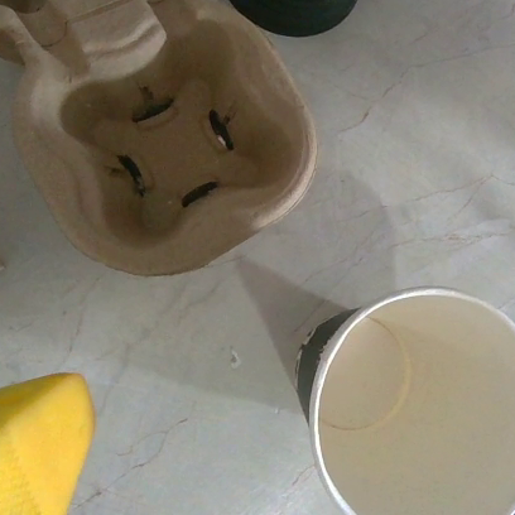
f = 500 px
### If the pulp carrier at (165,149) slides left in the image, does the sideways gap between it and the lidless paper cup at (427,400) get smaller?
No.

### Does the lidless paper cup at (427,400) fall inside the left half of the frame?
No.

